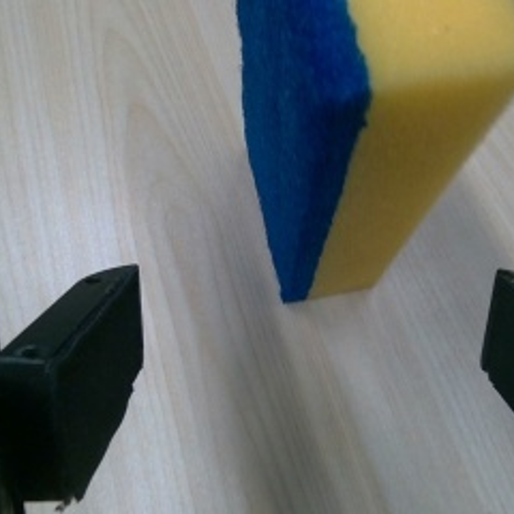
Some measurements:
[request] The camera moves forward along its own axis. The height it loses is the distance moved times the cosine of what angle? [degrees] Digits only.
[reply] 19
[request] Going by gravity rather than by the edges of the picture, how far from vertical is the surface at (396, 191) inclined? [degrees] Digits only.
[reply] 0
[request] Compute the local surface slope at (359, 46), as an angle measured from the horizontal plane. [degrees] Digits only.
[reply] 5
